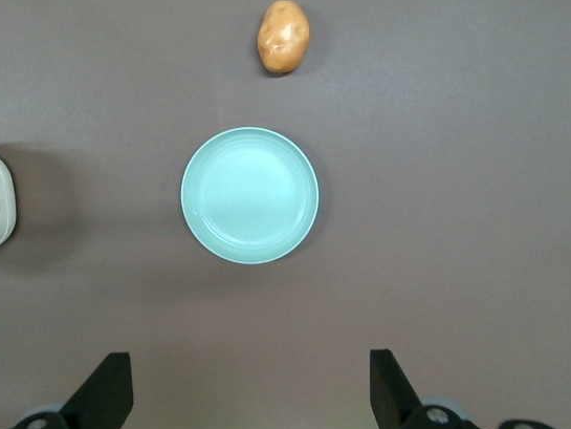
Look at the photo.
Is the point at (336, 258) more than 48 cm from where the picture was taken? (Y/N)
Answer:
Y
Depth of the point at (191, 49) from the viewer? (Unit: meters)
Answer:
Roughly 0.567 m
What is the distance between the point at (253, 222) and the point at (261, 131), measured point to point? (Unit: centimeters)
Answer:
Roughly 13.3 cm
